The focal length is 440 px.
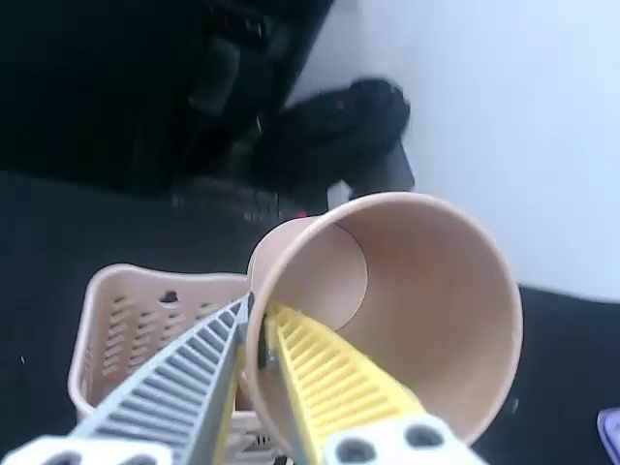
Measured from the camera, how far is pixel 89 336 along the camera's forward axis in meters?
0.265

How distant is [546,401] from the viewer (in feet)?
1.634

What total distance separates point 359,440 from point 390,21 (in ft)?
3.581

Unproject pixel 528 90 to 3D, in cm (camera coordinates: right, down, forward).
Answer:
(38.9, -23.1, 75.1)

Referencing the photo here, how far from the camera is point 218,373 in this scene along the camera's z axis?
0.308 ft

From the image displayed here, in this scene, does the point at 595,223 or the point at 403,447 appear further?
the point at 595,223

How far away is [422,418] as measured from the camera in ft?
0.253

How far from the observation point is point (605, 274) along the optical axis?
646 mm

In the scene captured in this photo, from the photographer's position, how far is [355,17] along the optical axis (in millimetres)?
1100

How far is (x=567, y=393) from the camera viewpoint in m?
0.515

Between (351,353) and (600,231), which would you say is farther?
(600,231)

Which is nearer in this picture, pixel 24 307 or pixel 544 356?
pixel 24 307

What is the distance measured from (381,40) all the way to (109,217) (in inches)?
32.89

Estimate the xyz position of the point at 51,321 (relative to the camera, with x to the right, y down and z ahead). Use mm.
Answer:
(-200, 76, 358)

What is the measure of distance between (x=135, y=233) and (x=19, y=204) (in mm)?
105

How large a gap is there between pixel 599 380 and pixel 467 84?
56.4 cm

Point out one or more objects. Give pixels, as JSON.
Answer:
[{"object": "paper cup", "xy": [417, 301]}, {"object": "basket", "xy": [127, 321]}]

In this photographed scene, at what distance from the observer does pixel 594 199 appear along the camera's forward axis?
2.177 ft
